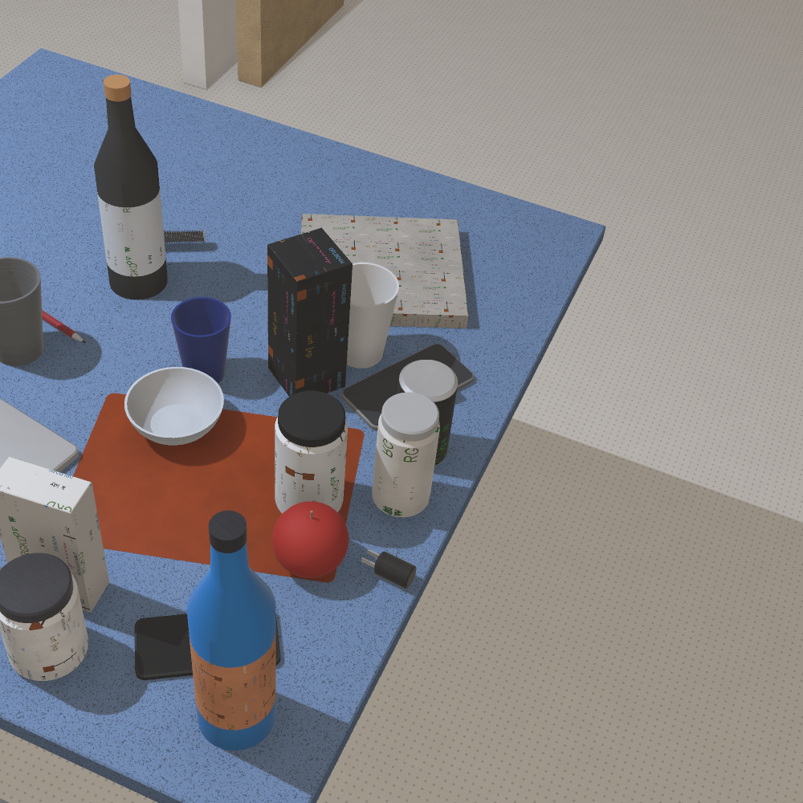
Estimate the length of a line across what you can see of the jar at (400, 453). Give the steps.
Real size ≈ 6.5 cm
Opposite edges: (376, 451), (435, 458)
Size in the image = √((435 − 376)² + (458 − 451)²) = 59 px
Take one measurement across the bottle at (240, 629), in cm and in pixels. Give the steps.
Real size ≈ 7.5 cm
Opposite edges: (188, 631), (276, 629)
Size in the image = √((276 − 188)² + (631 − 629)²) = 88 px
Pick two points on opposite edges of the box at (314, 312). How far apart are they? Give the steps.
Real size ≈ 9.9 cm
Opposite edges: (268, 312), (349, 312)
Size in the image = 349 − 268 = 81 px
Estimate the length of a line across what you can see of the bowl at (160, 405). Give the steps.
Real size ≈ 11.3 cm
Opposite edges: (124, 405), (222, 405)
Size in the image = 222 − 124 = 98 px
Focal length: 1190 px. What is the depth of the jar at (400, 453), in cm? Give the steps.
Distance from the camera = focal length × real size ÷ size in the image = 1190 × 6.5 ÷ 59 = 131.1 cm
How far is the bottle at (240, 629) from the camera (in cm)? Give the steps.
Distance from the camera = focal length × real size ÷ size in the image = 1190 × 7.5 ÷ 88 = 101.4 cm
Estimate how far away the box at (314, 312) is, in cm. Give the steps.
Distance from the camera = focal length × real size ÷ size in the image = 1190 × 9.9 ÷ 81 = 145.4 cm
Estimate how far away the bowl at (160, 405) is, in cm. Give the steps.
Distance from the camera = focal length × real size ÷ size in the image = 1190 × 11.3 ÷ 98 = 137.2 cm
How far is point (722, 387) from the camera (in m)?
2.841
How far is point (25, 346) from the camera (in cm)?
144.0
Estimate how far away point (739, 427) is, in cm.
275.4
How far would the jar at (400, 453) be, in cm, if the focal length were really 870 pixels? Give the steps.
Distance from the camera = focal length × real size ÷ size in the image = 870 × 6.5 ÷ 59 = 95.8 cm
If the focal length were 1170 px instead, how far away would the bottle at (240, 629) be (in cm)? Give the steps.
Distance from the camera = focal length × real size ÷ size in the image = 1170 × 7.5 ÷ 88 = 99.7 cm
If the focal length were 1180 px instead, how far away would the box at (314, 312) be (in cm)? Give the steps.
Distance from the camera = focal length × real size ÷ size in the image = 1180 × 9.9 ÷ 81 = 144.2 cm
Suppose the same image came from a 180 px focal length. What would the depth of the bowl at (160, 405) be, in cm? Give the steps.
Distance from the camera = focal length × real size ÷ size in the image = 180 × 11.3 ÷ 98 = 20.8 cm
